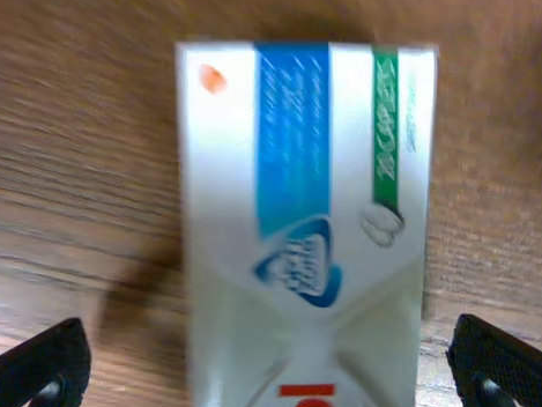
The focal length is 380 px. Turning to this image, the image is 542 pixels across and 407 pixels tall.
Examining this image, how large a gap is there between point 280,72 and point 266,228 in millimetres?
30

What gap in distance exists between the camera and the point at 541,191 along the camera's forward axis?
4.13 inches

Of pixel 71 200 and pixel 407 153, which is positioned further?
pixel 71 200

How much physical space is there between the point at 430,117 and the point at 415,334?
0.045 metres

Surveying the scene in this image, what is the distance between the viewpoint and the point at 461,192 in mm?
104

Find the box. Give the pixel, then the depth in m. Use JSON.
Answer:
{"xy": [301, 204], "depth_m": 0.073}

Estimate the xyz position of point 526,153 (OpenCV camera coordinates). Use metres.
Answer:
(0.072, -0.014, 0.104)

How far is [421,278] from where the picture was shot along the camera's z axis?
7.7 cm

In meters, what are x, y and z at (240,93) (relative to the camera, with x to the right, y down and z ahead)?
(-0.006, -0.021, 0.073)

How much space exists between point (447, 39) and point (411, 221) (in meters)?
0.058

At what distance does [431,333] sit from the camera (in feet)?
0.351

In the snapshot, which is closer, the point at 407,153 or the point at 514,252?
the point at 407,153

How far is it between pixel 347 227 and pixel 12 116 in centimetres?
9.0

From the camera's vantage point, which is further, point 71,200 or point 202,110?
point 71,200

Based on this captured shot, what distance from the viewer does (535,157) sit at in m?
0.104

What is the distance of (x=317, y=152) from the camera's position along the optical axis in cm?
7.3

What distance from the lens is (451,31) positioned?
0.330 feet

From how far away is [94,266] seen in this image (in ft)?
0.334
